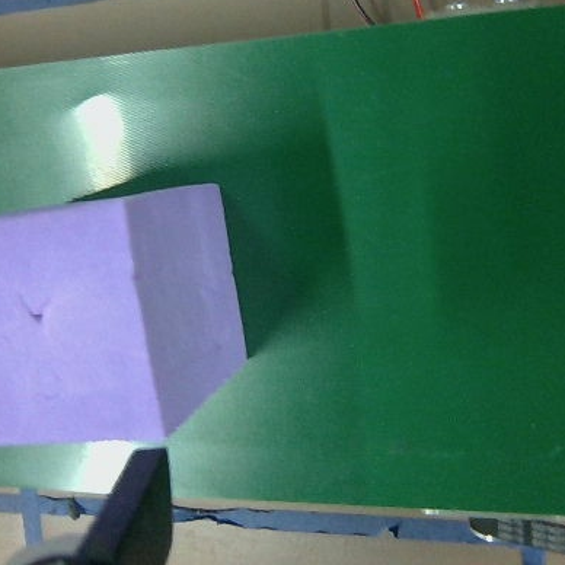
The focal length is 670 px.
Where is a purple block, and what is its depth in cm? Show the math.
Position in the image: (88, 319)
Opposite edges: (73, 205), (110, 441)
Size in the image = √((110 − 73)² + (441 − 205)²) = 239 px
True size ≈ 5.8 cm
Depth = focal length × true size / size in the image = 670 × 5.8 / 239 = 16.3 cm
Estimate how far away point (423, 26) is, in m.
0.196
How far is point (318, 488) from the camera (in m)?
0.217
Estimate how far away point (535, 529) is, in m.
0.226
